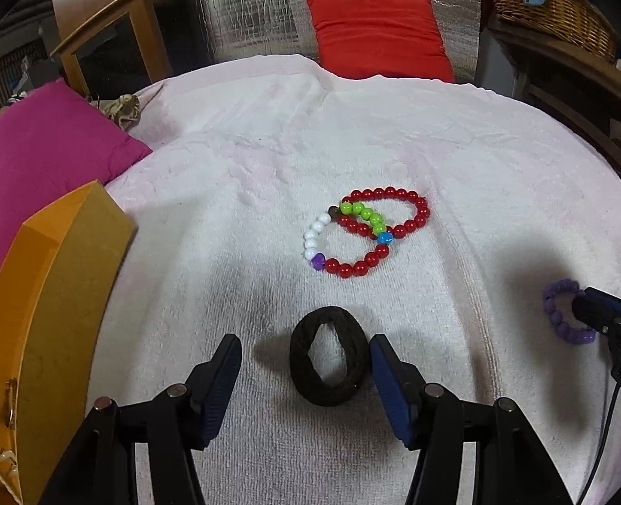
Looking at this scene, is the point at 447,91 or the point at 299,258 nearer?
the point at 299,258

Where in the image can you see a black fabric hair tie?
(328,393)

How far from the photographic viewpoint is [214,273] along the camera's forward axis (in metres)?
0.168

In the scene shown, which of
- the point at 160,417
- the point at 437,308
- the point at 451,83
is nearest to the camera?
the point at 160,417

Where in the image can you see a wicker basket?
(561, 10)

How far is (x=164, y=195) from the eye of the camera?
24.5 centimetres

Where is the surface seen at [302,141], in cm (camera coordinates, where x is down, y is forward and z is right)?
(-12.3, 27.3, -0.8)

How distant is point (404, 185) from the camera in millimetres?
205

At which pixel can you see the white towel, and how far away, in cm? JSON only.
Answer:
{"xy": [260, 170], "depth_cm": 24.1}

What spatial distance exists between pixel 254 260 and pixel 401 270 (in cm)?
9.5

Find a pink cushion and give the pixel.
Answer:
[32, 161]

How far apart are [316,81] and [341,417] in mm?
501

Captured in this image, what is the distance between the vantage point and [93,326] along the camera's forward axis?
14.2 centimetres

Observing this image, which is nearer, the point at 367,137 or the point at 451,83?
the point at 367,137

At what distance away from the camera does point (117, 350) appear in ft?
0.448

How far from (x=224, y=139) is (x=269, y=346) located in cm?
27.3

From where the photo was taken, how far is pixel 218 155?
10.79 inches

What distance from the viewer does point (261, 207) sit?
0.208 meters

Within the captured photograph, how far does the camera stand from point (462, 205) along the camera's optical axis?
0.606 feet

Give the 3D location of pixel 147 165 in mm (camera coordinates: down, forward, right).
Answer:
(-133, 322, -239)

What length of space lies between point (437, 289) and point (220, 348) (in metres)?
0.123

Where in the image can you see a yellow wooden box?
(46, 299)

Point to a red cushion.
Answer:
(378, 33)
